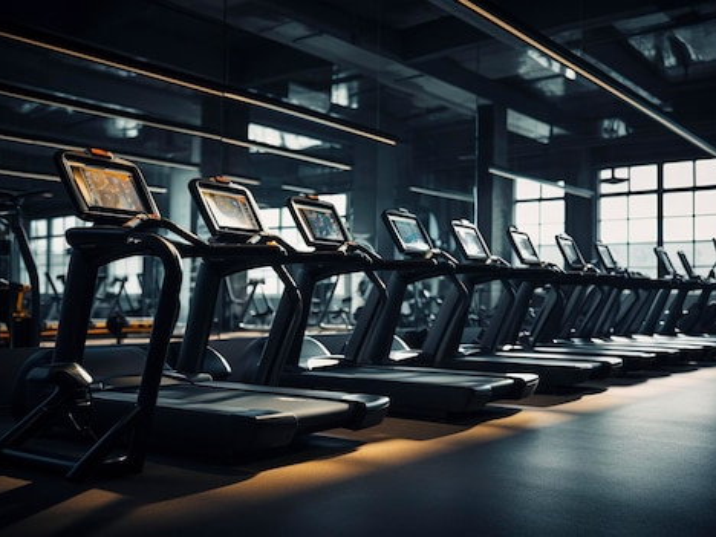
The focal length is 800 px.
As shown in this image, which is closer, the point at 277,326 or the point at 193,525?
the point at 193,525

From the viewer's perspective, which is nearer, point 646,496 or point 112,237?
point 646,496

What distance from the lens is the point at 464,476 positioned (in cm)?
313

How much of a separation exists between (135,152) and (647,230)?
10.2 metres

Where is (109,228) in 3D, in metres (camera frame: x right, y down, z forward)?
(-1.03, -0.17, 3.37)

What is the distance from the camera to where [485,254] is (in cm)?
629

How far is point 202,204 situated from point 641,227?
12344 mm

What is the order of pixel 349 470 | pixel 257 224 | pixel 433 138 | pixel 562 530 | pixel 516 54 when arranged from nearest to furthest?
pixel 562 530
pixel 349 470
pixel 257 224
pixel 516 54
pixel 433 138

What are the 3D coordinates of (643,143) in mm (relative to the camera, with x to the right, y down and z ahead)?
(5227, -2298, 14551)

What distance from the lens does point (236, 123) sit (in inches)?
308

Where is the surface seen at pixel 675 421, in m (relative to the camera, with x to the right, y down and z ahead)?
(1.80, 0.87, 4.50)

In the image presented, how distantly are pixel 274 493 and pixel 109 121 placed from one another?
212 inches

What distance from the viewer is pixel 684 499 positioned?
276 centimetres

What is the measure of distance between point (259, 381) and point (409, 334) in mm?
5124

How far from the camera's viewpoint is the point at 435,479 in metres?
3.08

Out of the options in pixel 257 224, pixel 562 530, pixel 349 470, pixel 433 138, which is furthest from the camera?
pixel 433 138

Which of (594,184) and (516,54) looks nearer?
(516,54)

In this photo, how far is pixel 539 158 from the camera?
15654 mm

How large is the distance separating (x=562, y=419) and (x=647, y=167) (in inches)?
444

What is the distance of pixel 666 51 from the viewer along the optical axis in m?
11.0

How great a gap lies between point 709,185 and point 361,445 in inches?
478

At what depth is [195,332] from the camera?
14.5ft

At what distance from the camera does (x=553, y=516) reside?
2.54m
